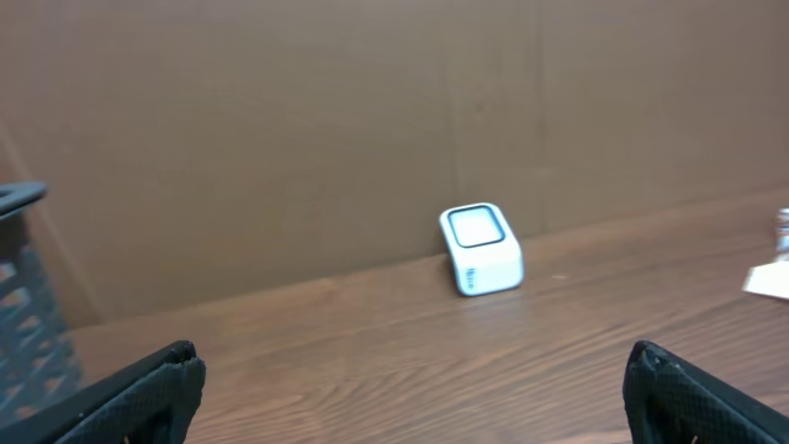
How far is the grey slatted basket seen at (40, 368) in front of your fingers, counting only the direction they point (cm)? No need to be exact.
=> 14 centimeters
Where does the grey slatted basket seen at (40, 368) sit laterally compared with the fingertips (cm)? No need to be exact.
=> 26 centimeters left
